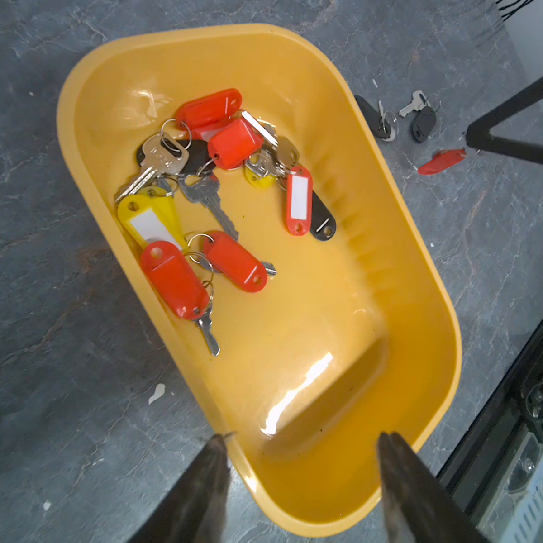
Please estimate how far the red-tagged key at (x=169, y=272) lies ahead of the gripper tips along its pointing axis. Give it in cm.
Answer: 9.8 cm
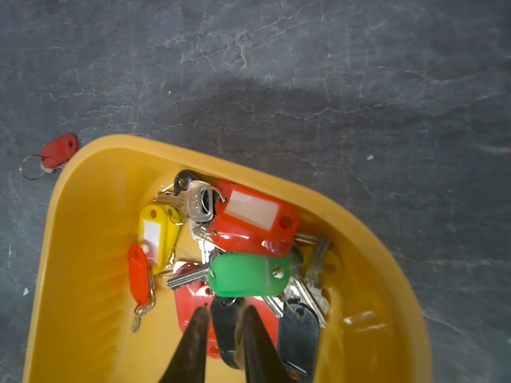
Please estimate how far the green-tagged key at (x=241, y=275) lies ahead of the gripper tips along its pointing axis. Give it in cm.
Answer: 2.8 cm
